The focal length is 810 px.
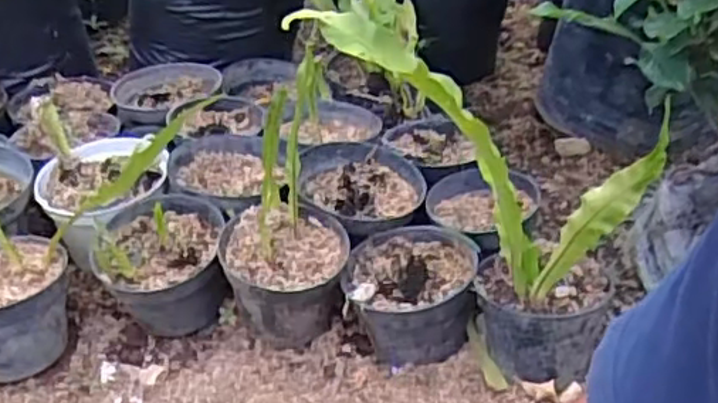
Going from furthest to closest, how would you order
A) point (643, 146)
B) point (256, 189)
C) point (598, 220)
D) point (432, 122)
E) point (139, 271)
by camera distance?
point (643, 146), point (432, 122), point (256, 189), point (139, 271), point (598, 220)

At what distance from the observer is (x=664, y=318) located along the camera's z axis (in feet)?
1.068

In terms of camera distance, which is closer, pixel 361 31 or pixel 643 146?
pixel 361 31

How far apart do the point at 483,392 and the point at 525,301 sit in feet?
0.330

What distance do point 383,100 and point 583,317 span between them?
52.1 cm

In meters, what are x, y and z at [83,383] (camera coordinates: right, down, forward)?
(-0.278, 0.184, 0.818)

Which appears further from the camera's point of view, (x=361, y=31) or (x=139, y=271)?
(x=139, y=271)

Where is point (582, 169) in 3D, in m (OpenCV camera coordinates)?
(0.330, -0.047, 1.184)

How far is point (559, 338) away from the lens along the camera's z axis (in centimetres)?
73.2

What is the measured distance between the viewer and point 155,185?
36.43 inches

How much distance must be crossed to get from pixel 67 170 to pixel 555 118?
719mm

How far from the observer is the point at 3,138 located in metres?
1.087

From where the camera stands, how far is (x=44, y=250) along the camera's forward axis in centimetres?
85.1

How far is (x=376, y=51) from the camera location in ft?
2.119

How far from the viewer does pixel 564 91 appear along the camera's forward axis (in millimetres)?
1237

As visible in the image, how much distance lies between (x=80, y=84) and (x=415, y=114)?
51.9 cm

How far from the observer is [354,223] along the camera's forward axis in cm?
86.7

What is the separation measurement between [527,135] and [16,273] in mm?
818

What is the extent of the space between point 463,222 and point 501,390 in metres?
0.225

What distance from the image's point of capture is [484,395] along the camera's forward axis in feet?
2.533

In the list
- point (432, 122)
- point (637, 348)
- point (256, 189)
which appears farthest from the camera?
point (432, 122)

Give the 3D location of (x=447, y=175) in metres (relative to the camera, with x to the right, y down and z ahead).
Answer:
(0.106, -0.031, 0.960)

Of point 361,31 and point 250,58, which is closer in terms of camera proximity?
point 361,31
